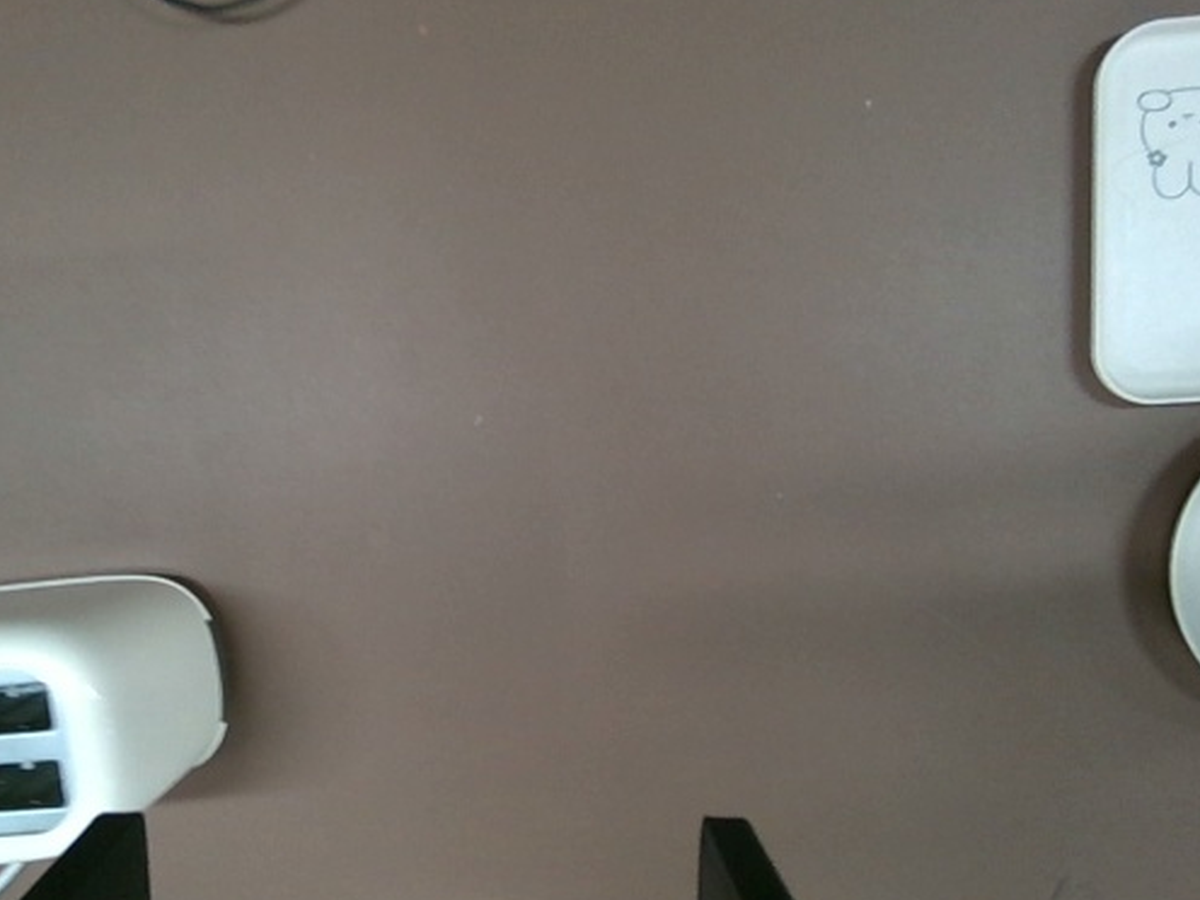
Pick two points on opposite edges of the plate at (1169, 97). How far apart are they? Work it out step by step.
Actual size ≈ 22.4 cm
Opposite edges: (1170, 20), (1170, 402)
Apparent size = 402 − 20 = 382 px
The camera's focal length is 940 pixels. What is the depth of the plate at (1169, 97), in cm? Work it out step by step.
Depth = focal length × actual size / apparent size = 940 × 22.4 / 382 = 55.1 cm
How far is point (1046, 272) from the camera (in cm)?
57.3
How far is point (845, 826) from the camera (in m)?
0.616
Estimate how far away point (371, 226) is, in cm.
60.4
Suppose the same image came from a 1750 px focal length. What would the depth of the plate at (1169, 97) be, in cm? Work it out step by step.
Depth = focal length × actual size / apparent size = 1750 × 22.4 / 382 = 102.6 cm
